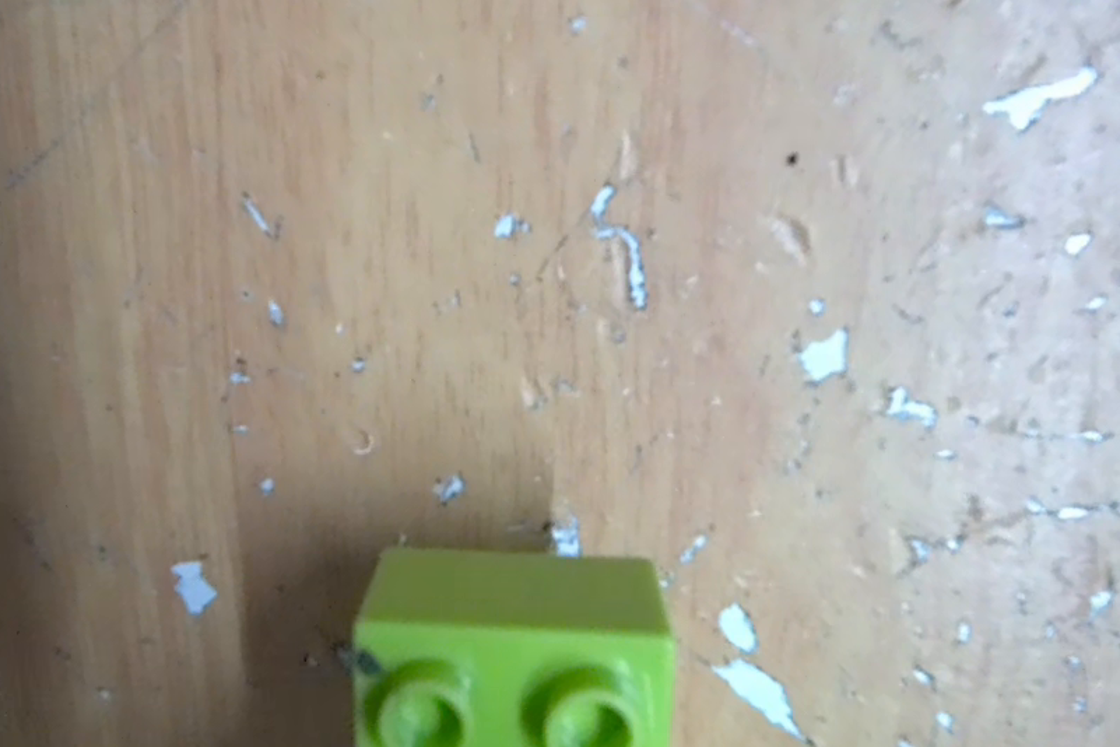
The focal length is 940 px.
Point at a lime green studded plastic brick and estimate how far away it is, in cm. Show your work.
Position in the image: (515, 656)
Endpoints: (355, 660), (673, 678)
Size in pixels = √((673 − 355)² + (678 − 660)²) = 319 px
Physical size ≈ 3.0 cm
Distance = focal length × physical size ÷ size in pixels = 940 × 3.0 ÷ 319 = 8.8 cm
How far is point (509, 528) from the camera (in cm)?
12.8
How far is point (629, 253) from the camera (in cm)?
11.9
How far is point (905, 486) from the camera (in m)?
0.12
